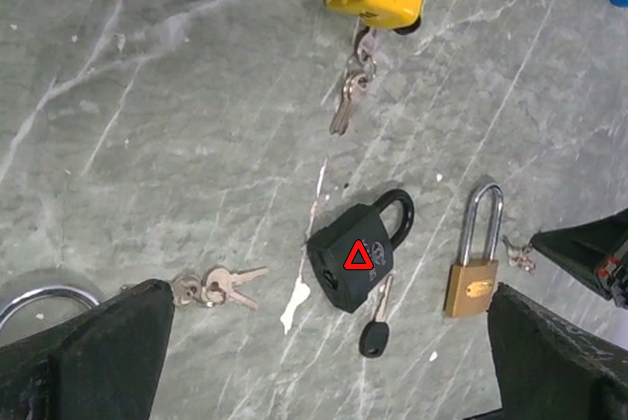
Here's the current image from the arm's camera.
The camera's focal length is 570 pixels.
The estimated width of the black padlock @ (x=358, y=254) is 5.2 centimetres.
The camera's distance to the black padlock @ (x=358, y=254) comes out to 35.5 centimetres.
